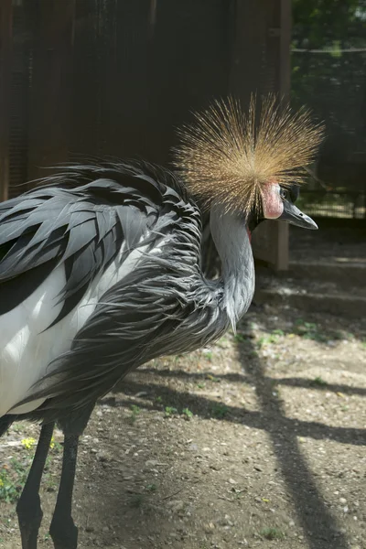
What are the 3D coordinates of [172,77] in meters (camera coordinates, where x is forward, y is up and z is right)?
(2.56, 0.73, -0.04)

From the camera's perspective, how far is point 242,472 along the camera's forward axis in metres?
2.19

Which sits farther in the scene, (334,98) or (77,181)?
(334,98)

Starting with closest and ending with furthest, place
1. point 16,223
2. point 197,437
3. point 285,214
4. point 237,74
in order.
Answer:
point 16,223, point 285,214, point 197,437, point 237,74

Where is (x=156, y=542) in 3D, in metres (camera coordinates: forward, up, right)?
(1.82, -0.70, -0.07)

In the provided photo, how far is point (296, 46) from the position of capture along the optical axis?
12.9ft

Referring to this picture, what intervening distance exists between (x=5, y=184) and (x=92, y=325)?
48.6 inches

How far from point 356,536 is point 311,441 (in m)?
0.55

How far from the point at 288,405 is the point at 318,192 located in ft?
7.68

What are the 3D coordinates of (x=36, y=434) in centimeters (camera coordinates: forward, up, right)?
(231, -53, -49)

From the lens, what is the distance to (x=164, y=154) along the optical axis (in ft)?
8.36

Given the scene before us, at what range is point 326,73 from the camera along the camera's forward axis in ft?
11.9

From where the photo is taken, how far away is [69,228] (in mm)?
1484

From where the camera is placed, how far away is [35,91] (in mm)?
2428

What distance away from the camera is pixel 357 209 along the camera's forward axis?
520 cm

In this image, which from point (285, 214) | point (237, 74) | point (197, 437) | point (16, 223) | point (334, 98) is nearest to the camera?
point (16, 223)

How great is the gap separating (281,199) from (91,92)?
992 mm

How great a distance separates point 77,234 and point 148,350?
34cm

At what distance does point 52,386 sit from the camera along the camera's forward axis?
1.48 m

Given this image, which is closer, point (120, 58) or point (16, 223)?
point (16, 223)

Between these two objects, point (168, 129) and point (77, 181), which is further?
point (168, 129)

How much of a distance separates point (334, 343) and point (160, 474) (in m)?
1.48

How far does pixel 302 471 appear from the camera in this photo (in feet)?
7.25
